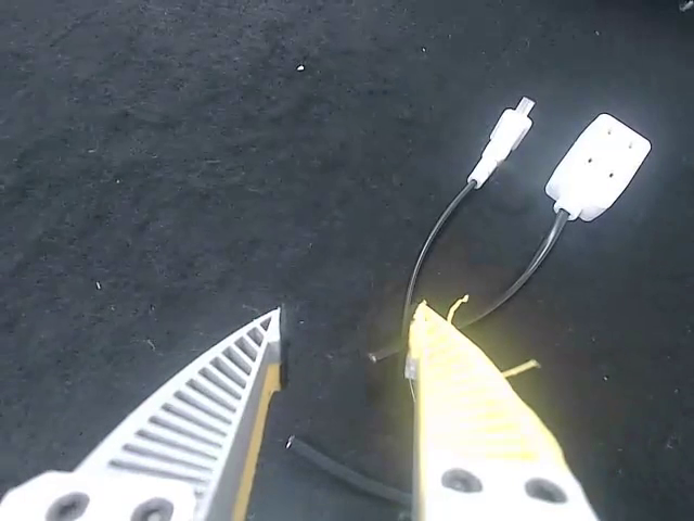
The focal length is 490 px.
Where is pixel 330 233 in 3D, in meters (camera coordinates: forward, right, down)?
(0.228, -0.002, -0.009)

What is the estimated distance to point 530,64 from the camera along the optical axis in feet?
0.979

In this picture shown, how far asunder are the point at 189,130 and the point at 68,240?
76mm

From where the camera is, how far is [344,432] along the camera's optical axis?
0.189 metres

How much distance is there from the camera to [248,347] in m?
0.113

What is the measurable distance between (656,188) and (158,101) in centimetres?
26.6

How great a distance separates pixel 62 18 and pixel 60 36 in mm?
13

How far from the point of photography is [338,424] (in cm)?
19.0

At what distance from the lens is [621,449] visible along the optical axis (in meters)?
0.200

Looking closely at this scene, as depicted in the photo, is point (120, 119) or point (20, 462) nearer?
point (20, 462)

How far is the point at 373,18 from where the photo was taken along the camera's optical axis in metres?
0.298

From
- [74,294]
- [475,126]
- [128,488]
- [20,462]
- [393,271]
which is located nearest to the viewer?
[128,488]

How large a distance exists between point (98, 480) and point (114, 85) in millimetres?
226

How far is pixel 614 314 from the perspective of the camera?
0.229 m

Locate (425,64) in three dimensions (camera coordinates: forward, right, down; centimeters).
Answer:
(28.6, 5.3, -10.9)

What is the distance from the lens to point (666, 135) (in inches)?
11.28

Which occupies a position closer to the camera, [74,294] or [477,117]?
[74,294]

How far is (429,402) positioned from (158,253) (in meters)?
0.152

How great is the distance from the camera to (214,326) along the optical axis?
0.660 feet

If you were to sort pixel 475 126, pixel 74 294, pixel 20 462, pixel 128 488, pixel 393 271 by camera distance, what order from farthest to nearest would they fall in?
pixel 475 126, pixel 393 271, pixel 74 294, pixel 20 462, pixel 128 488

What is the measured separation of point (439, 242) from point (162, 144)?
0.461ft

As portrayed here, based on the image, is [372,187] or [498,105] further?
[498,105]

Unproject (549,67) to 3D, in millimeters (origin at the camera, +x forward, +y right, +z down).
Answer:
(299, 130, -111)
